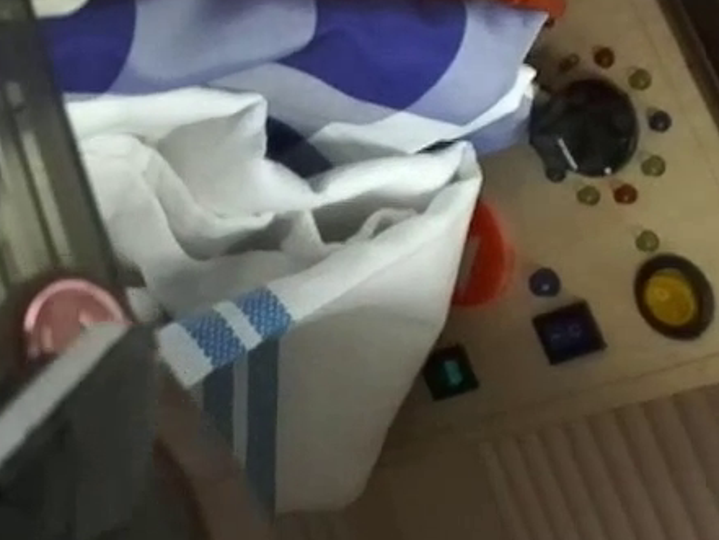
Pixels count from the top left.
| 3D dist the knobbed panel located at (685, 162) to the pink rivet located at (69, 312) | 20.5 centimeters |
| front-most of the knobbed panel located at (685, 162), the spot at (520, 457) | the knobbed panel located at (685, 162) |
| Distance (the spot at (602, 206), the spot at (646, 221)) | 1.3 centimeters |
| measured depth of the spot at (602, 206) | 33.3 centimeters |
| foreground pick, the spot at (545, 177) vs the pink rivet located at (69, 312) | the pink rivet located at (69, 312) |
